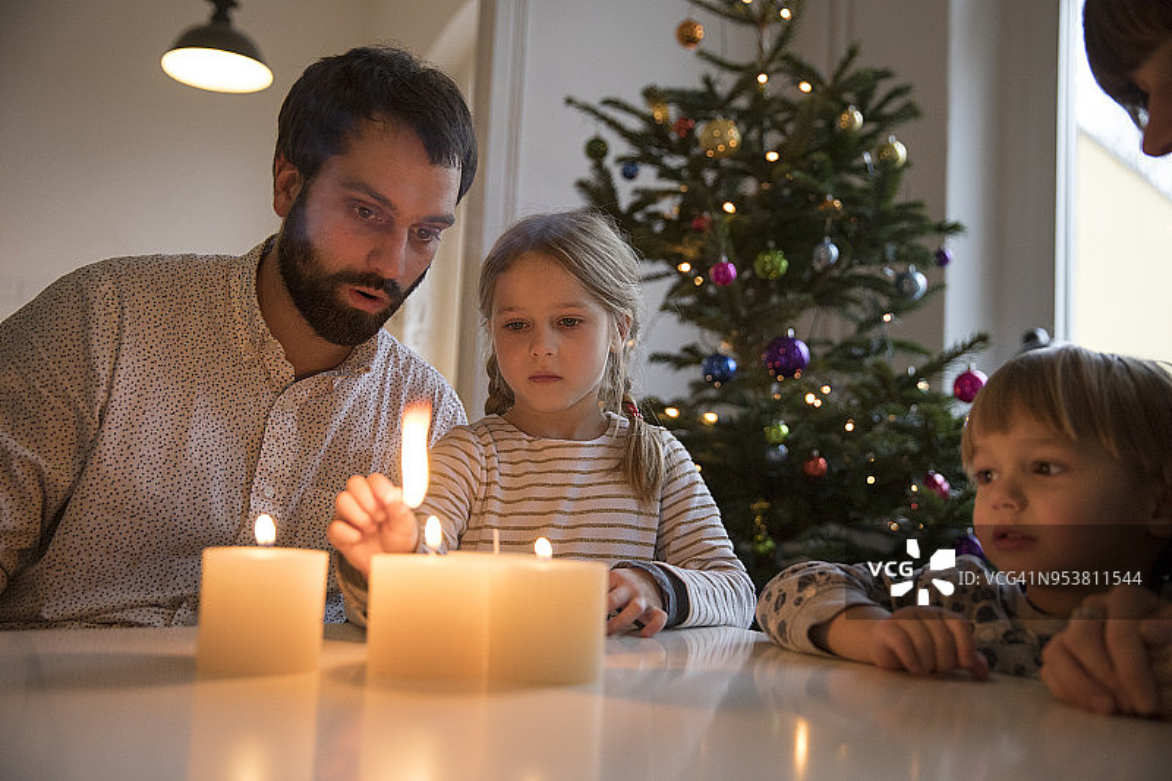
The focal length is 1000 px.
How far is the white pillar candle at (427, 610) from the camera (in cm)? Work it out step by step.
Edges: (431, 553), (431, 681)
Physical size ≈ 6.7 cm
Size in pixels = 681 − 553 = 128 px
Depth = focal length × physical size / size in pixels = 1000 × 6.7 / 128 = 52.3 cm
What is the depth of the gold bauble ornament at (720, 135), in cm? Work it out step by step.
Edges: (699, 138), (740, 138)
Physical size ≈ 7.8 cm
Size in pixels = 740 − 699 = 41 px
Depth = focal length × physical size / size in pixels = 1000 × 7.8 / 41 = 190.2 cm
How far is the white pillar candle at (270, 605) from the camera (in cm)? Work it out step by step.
Edges: (262, 514), (262, 676)
Physical size ≈ 8.8 cm
Size in pixels = 676 − 514 = 162 px
Depth = focal length × physical size / size in pixels = 1000 × 8.8 / 162 = 54.3 cm
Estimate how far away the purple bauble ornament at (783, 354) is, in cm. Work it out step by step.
Edges: (762, 357), (810, 357)
Physical size ≈ 8.6 cm
Size in pixels = 810 − 762 = 48 px
Depth = focal length × physical size / size in pixels = 1000 × 8.6 / 48 = 179.2 cm
